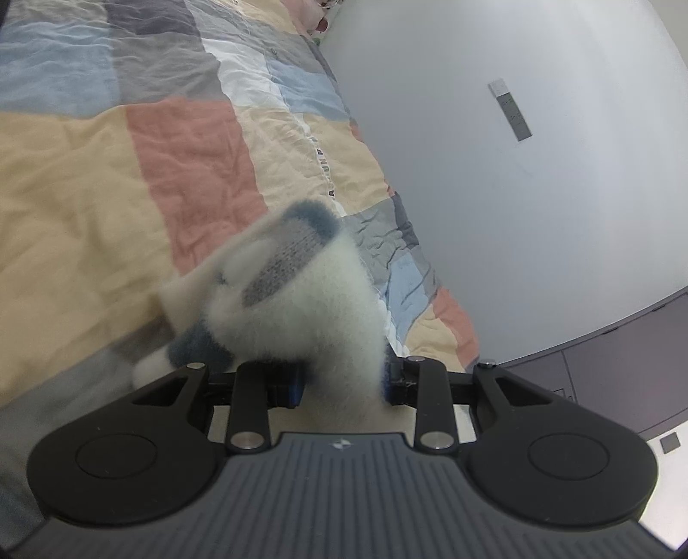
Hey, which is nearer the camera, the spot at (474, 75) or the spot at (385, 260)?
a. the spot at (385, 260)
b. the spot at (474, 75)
a. the spot at (385, 260)

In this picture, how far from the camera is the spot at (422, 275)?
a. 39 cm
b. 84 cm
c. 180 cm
b. 84 cm

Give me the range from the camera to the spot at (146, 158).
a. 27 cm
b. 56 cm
a. 27 cm

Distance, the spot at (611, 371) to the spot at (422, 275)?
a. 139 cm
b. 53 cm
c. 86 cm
a. 139 cm

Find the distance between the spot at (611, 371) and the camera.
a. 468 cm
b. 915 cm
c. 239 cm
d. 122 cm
d. 122 cm

